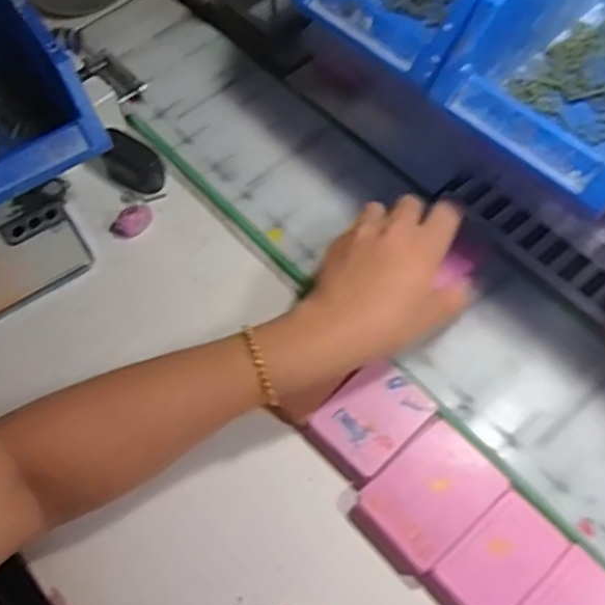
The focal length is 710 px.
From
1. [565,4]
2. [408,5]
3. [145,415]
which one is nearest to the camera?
[145,415]

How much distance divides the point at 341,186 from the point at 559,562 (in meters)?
0.302

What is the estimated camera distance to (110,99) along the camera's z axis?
1.886 feet

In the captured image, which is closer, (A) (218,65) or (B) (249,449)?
(B) (249,449)

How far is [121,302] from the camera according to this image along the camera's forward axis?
1.746ft

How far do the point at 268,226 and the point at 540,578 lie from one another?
30.0 centimetres

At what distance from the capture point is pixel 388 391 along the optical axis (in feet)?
1.532

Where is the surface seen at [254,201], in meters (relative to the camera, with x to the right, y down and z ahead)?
(-0.037, -0.079, 0.557)

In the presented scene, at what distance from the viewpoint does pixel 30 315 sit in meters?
0.525

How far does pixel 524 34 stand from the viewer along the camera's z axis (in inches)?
17.48

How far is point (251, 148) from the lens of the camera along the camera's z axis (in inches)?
22.77

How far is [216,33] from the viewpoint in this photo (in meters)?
0.659

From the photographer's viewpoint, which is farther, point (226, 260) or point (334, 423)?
point (226, 260)

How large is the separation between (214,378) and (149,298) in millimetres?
148

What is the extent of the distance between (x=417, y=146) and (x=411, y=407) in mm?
236

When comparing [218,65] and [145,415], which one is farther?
[218,65]

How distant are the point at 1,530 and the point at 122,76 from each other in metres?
0.387

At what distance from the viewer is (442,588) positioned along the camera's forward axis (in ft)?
1.362

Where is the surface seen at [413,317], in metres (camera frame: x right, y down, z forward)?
(0.067, 0.009, 0.438)

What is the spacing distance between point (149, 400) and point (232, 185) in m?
0.221

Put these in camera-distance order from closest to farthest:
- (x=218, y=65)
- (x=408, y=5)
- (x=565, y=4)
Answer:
(x=565, y=4)
(x=408, y=5)
(x=218, y=65)

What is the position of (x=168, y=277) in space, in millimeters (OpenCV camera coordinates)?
(-102, -19, 540)

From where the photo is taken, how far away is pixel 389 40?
1.457 ft
